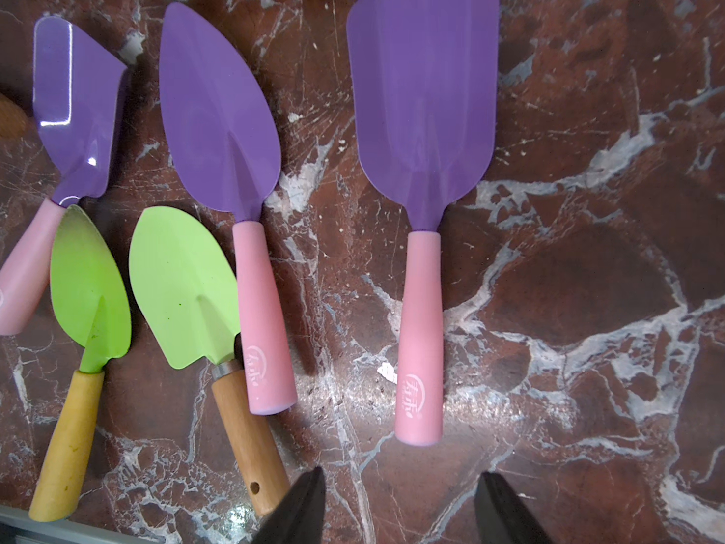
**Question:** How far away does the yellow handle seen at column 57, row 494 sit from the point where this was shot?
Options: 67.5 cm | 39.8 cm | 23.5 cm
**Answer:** 23.5 cm

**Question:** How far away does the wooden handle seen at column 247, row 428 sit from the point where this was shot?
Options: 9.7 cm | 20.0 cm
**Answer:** 20.0 cm

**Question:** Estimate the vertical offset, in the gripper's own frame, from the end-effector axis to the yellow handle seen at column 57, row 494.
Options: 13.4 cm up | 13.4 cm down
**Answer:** 13.4 cm down

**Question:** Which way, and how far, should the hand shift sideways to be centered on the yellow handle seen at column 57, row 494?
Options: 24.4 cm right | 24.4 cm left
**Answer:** 24.4 cm left

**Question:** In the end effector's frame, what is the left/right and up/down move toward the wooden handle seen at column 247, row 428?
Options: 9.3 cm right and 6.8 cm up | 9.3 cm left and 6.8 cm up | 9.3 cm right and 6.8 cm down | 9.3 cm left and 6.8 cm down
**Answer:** 9.3 cm left and 6.8 cm down

